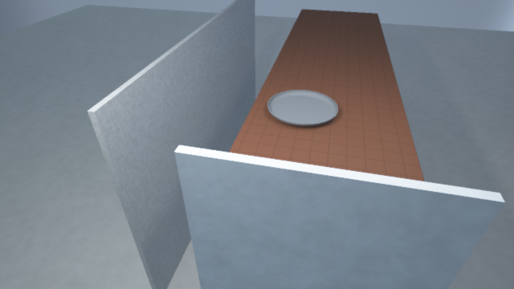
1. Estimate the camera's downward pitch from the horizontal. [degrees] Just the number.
36
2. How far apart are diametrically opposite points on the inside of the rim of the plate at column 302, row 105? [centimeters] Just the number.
22.8
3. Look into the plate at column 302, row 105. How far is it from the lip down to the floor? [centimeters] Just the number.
1.6
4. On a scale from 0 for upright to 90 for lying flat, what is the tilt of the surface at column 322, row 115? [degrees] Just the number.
90
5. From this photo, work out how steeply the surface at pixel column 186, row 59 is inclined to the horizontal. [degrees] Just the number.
90
